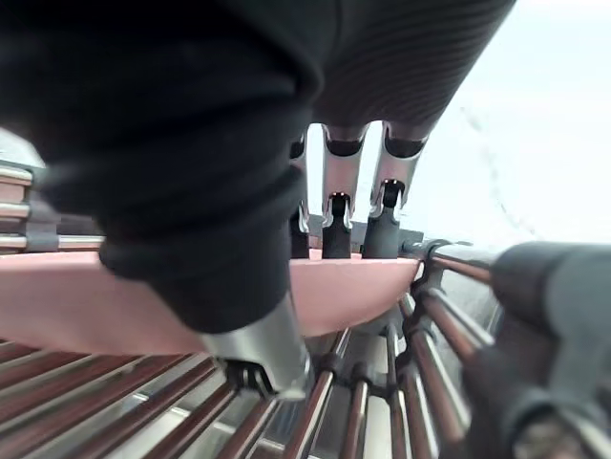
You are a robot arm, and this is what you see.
Measured from the camera, pixel (563, 231) is 35 centimeters away.
Measured from the camera, pixel (472, 380) is 6 centimeters away.
Measured from the camera, pixel (400, 114) is 8 centimeters away.
Measured from the camera, pixel (559, 216) is 35 centimeters away.
Measured from the camera, pixel (155, 176) is 5 centimeters away.
Measured from the camera, pixel (318, 278) is 9 centimeters away.
The straight-line distance between pixel (155, 176) and pixel (259, 151) is 2 centimeters.
Pixel (318, 278) and pixel (563, 231) sit about 41 centimeters from each other.
